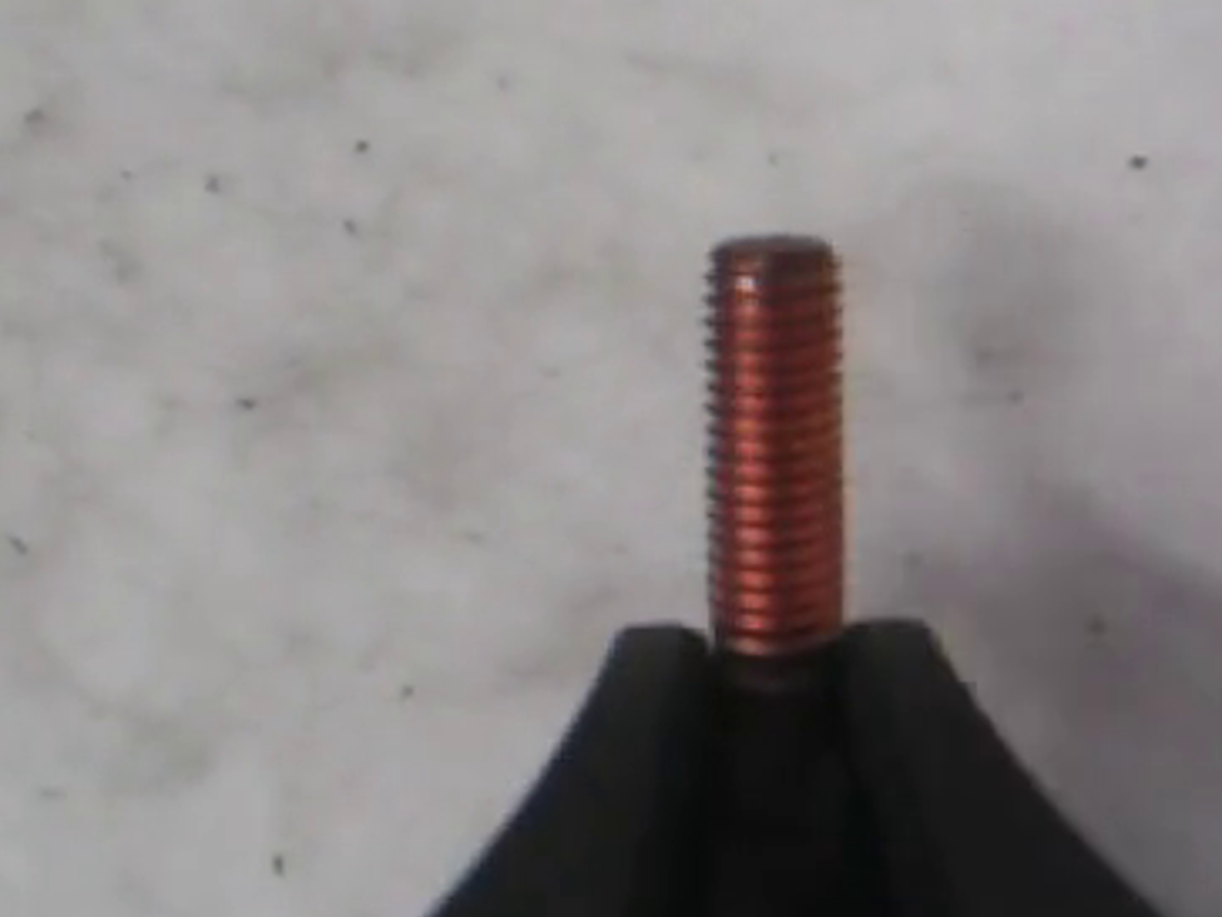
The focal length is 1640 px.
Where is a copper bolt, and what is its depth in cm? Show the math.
Position in the image: (773, 283)
Edge pixels: (777, 236), (777, 653)
Span in pixels = 653 - 236 = 417 px
Real span ~ 2.7 cm
Depth = focal length * real span / span in pixels = 1640 * 2.7 / 417 = 10.6 cm
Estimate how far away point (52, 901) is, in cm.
18.9
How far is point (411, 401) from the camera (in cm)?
15.6
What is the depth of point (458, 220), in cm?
15.0
